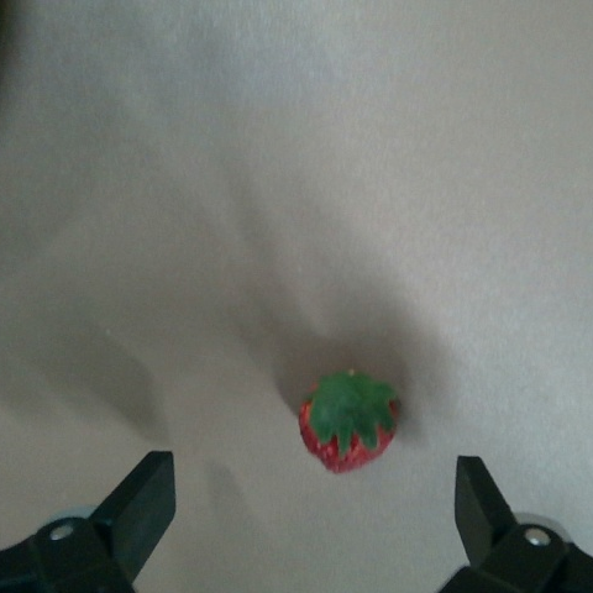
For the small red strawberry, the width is 3 cm.
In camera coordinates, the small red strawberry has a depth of 14 cm.
